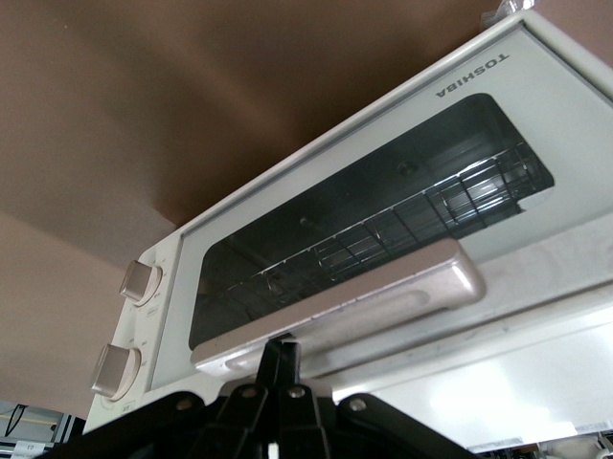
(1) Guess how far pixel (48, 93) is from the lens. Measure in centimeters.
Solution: ~25.9 cm
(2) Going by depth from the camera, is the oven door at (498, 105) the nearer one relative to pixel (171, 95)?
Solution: Yes
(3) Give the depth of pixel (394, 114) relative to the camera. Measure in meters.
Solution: ~0.241 m
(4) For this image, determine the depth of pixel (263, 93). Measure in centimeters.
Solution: ~27.2 cm
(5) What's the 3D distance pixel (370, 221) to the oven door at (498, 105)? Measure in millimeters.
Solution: ~91 mm
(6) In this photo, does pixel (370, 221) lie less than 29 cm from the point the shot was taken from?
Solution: Yes
